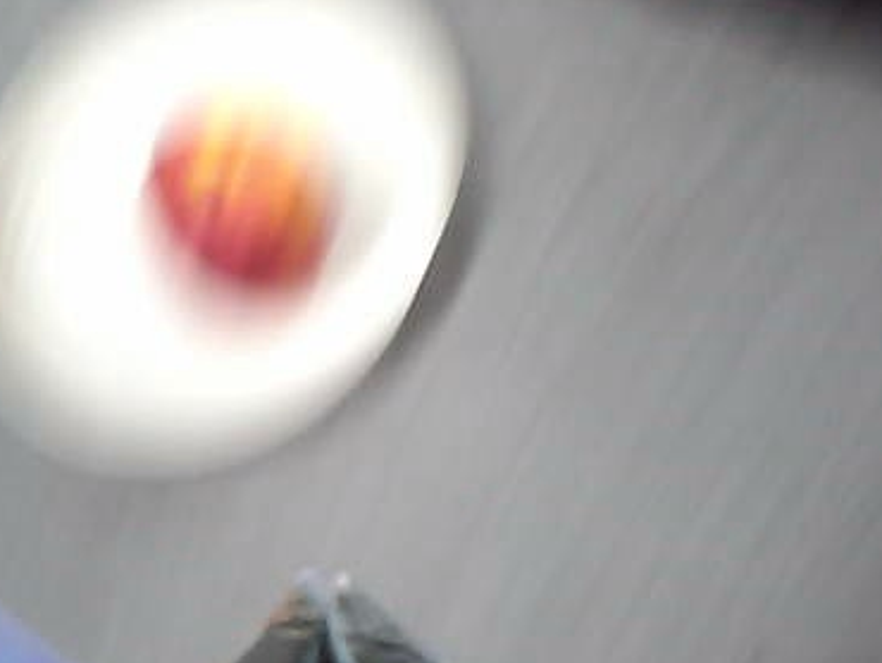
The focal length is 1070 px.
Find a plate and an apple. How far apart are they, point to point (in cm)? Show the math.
Plate: at (115, 347), depth ≈ 45.2 cm
Apple: at (241, 196), depth ≈ 40.4 cm
Difference across the image ≈ 7.9 cm
Depth difference = 45.2 - 40.4 = 4.8 cm
Distance = √(difference across the image² + depth difference²) = √(7.9² + 4.8²) = 9.2 cm
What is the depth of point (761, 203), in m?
0.44
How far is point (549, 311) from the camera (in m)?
0.43
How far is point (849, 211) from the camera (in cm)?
42.8
